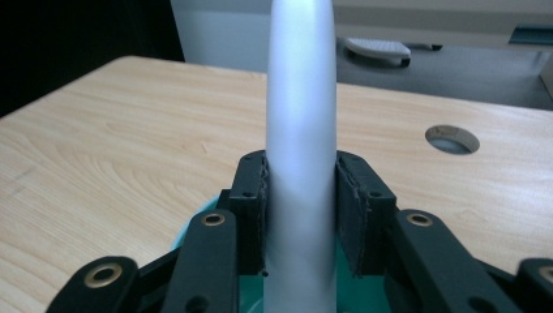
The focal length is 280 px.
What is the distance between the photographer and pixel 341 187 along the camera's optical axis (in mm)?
90

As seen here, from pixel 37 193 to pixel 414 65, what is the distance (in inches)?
72.89

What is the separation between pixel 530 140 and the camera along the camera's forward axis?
0.276 metres

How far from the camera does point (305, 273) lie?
0.090 meters

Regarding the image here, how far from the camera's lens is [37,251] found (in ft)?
0.726

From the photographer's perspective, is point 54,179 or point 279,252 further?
point 54,179

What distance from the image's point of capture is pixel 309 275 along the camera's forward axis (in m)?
0.090

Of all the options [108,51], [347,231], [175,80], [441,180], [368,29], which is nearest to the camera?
[347,231]

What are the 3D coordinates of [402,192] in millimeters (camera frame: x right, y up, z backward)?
(108, -30, -239)

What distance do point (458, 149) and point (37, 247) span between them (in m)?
0.386

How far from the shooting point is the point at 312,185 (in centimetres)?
9.1

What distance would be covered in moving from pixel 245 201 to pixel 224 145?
0.236 meters

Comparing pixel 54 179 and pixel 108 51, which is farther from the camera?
pixel 108 51

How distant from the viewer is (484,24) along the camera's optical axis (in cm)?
102.0

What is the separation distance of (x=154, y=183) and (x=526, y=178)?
13.03 inches

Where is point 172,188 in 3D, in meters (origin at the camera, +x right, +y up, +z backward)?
(-0.095, -0.029, -0.262)

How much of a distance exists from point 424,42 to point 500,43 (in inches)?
9.97

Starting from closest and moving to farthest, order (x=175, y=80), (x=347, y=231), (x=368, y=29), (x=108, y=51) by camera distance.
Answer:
(x=347, y=231) → (x=175, y=80) → (x=108, y=51) → (x=368, y=29)

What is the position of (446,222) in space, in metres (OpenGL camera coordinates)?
(0.131, -0.050, -0.215)

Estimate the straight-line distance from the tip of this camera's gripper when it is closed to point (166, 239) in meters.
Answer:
0.155

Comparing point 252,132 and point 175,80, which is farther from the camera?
point 175,80

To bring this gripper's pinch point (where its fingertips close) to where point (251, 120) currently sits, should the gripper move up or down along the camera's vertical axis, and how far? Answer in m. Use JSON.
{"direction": "up", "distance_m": 0.051}

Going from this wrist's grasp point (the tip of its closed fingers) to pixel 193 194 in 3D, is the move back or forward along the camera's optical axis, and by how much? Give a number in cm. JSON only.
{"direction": "forward", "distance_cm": 14.2}

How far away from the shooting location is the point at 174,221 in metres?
0.234

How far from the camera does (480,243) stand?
0.200 m

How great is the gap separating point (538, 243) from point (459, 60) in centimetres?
186.5

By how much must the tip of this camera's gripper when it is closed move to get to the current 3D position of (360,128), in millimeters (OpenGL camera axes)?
(84, 40, -196)
